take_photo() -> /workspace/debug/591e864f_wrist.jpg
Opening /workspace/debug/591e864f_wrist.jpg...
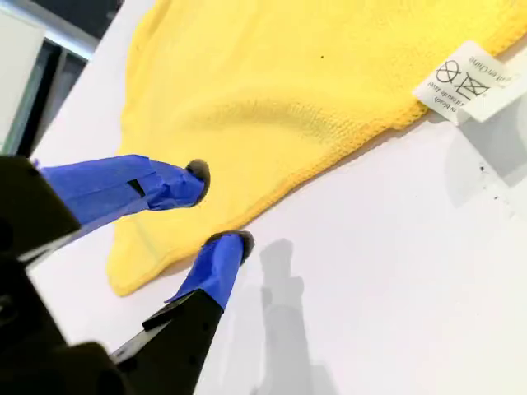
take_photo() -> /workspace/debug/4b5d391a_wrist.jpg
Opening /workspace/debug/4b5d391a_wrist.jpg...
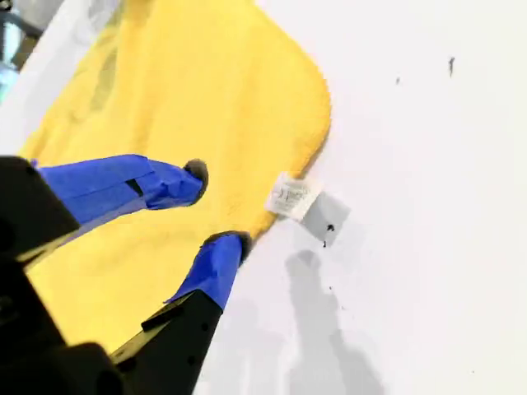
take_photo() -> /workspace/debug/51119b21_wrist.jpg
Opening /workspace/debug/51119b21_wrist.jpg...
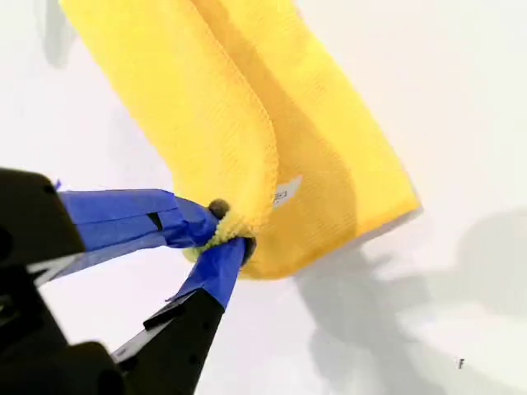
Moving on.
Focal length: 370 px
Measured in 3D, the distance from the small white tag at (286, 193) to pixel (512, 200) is 0.096 m.
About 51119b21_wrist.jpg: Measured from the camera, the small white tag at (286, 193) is 0.182 m away.
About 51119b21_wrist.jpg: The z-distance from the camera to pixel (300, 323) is 0.206 m.
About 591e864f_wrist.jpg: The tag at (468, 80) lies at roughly 0.115 m from the camera.
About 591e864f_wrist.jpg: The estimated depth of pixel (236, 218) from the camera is 0.191 m.
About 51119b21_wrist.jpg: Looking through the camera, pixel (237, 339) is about 0.225 m away.
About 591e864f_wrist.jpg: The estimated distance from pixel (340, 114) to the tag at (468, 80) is 0.050 m.
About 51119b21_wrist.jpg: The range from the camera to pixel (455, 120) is 0.161 m.
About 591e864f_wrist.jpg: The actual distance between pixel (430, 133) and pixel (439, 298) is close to 0.055 m.
